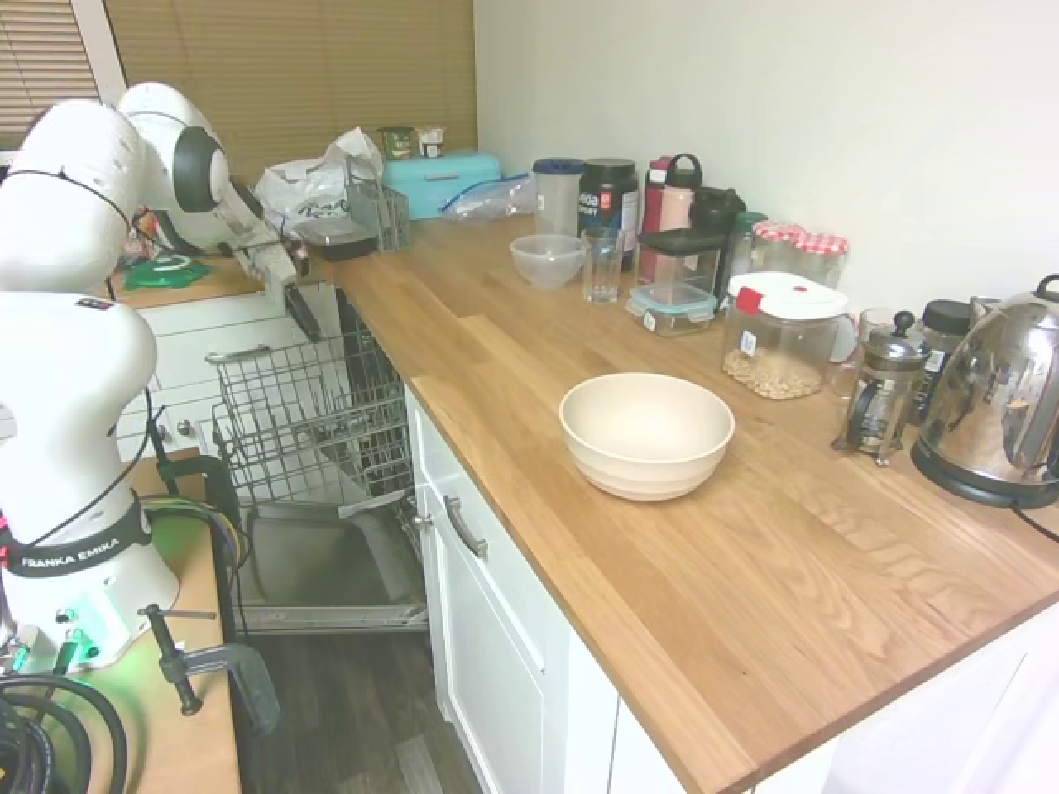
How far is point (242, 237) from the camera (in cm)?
122.3
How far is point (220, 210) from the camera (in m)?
1.140
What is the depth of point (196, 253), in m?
1.163
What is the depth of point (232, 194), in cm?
114.2
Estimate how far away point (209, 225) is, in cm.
114.1
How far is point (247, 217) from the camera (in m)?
1.170
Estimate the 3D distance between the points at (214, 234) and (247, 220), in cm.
6.3
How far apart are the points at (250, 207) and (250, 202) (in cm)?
0.9
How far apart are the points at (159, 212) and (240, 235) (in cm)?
21.2
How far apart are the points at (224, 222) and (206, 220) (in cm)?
2.9
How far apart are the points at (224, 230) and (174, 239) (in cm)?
8.6
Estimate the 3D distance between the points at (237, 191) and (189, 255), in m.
0.147
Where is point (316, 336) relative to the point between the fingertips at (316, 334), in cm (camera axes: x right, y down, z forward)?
-0.7, 0.1, 2.2
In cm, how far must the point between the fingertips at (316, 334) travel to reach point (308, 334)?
2.9
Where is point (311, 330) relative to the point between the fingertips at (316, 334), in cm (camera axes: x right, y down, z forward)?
0.1, -0.7, -3.1
